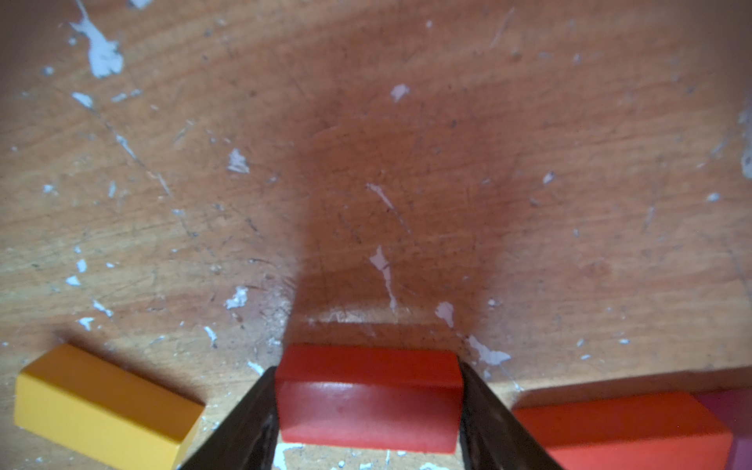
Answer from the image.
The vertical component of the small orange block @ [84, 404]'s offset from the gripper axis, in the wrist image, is 7 millimetres down.
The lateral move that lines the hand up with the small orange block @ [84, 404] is 103 millimetres left.
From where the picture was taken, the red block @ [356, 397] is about 83 millimetres away.
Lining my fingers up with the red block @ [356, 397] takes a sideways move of 4 millimetres left.
